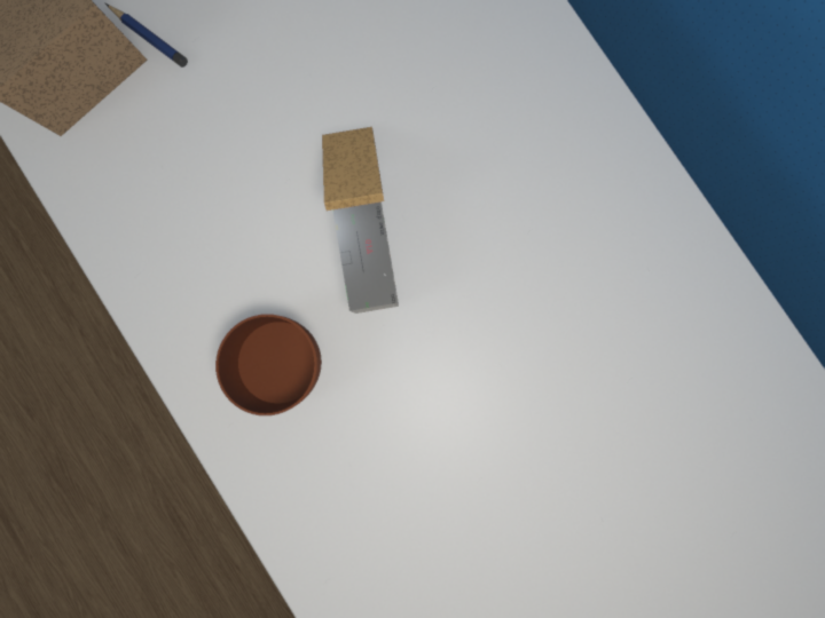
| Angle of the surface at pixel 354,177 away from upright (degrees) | 54° |
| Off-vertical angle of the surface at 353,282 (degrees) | 90° |
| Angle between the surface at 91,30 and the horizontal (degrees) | 90° |
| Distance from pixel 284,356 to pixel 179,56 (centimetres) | 29.6 cm |
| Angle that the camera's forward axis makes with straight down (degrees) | 3° |
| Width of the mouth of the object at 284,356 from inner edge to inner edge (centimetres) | 8.0 cm |
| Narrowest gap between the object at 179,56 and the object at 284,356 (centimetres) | 25.2 cm |
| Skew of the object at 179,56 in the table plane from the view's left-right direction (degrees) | 37° |
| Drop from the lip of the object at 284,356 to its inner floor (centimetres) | 3.7 cm |
